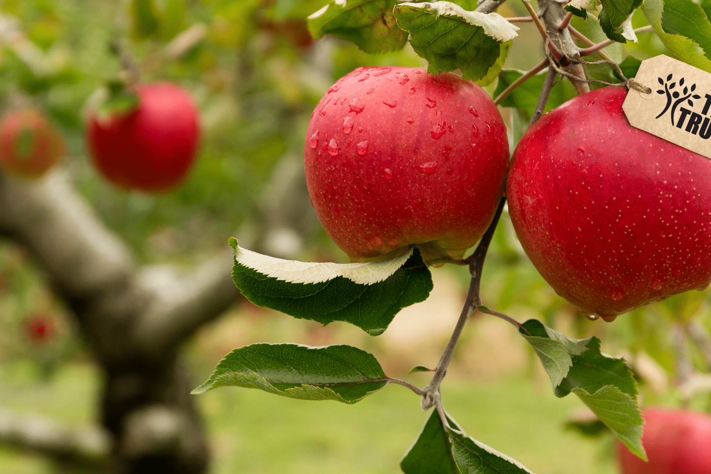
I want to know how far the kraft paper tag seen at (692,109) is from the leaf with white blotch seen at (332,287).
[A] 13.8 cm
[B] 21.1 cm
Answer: A
